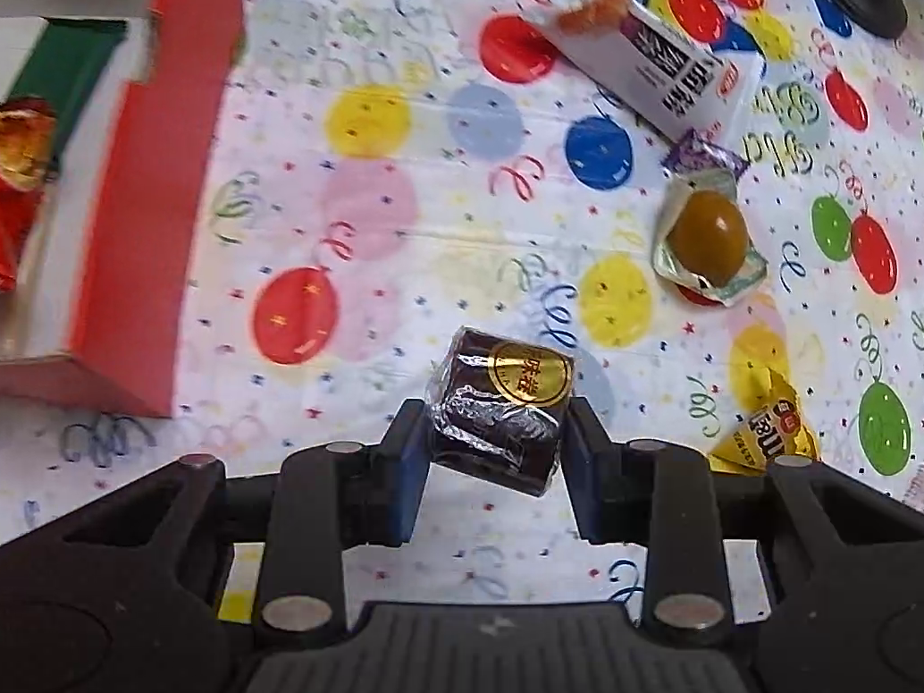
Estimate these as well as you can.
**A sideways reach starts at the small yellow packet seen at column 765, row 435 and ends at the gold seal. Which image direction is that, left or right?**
left

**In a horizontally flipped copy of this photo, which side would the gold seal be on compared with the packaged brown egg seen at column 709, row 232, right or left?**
right

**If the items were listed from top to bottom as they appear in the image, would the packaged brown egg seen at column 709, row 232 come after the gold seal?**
no

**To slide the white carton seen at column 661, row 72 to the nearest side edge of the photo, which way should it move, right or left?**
right

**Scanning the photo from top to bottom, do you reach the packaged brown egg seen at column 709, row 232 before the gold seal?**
yes

